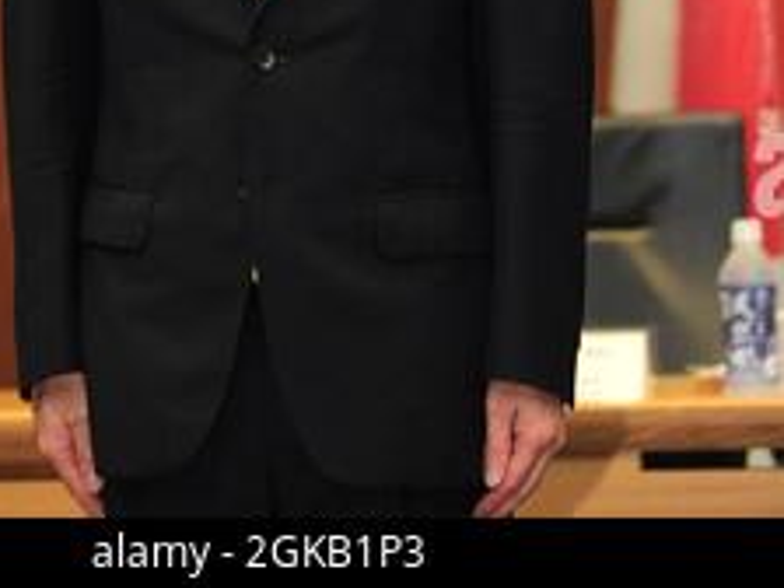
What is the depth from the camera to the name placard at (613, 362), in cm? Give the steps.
Edges: (612, 328), (612, 407)
Real size parallel to the image plane ~ 11.2 cm
Apparent size = 407 - 328 = 79 px
Focal length ~ 4350 px
Depth = focal length * real size / apparent size = 4350 * 11.2 / 79 = 616.7 cm
